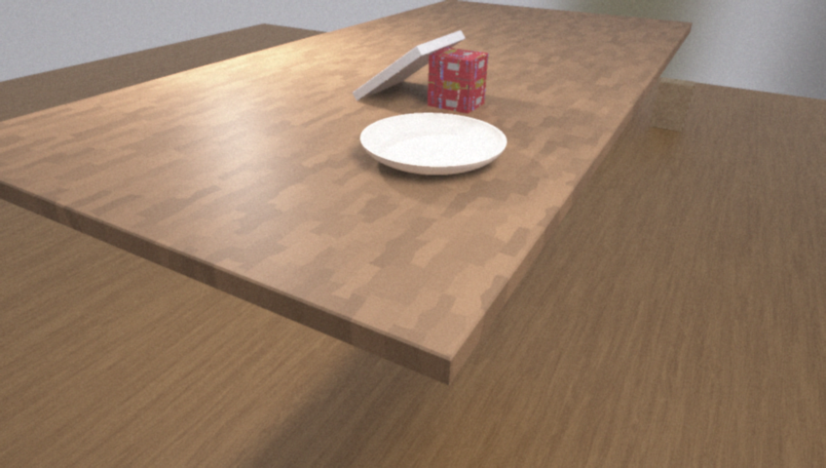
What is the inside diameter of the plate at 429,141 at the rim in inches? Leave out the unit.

7.4

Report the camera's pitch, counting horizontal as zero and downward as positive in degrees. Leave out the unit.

31

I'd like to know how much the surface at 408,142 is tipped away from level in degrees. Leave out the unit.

0

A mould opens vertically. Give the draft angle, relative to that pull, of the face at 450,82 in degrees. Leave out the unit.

0

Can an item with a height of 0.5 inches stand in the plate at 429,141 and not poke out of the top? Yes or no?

yes

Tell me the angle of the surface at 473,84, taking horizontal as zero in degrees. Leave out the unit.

90

